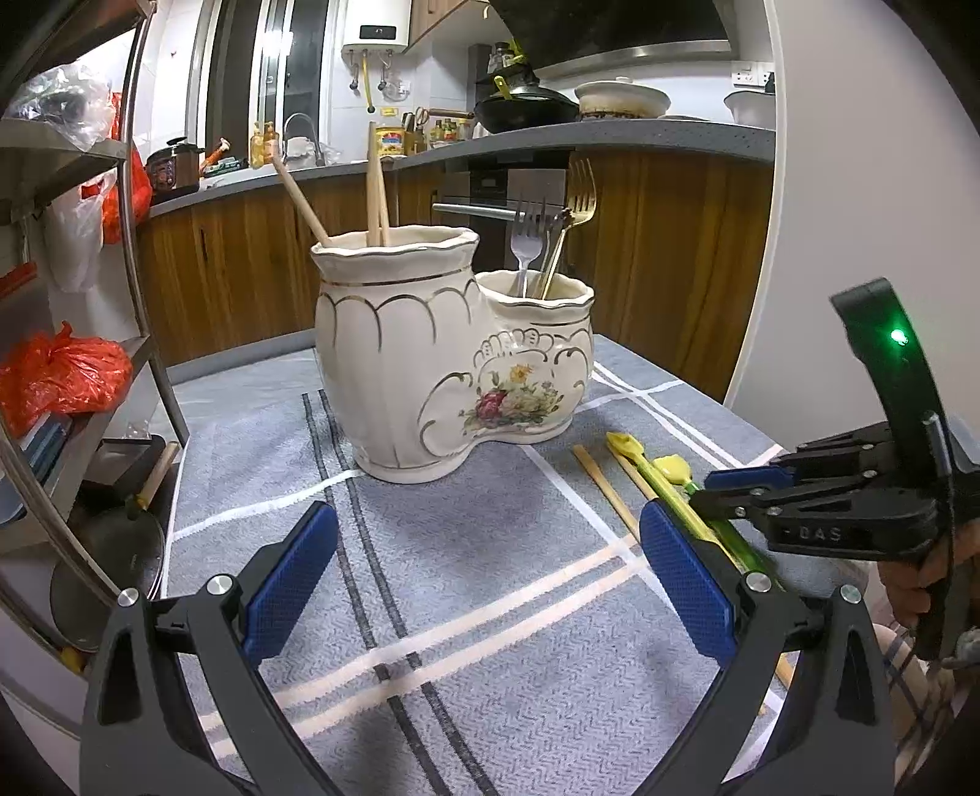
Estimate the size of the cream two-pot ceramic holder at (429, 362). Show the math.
Physical size ~ 13.7 cm
Edges: (450, 227), (461, 463)
Size in the image = sqrt((461 - 450)**2 + (463 - 227)**2) = 236 px
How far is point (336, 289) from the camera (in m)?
0.156
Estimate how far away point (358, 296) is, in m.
0.153
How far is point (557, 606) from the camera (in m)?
0.148
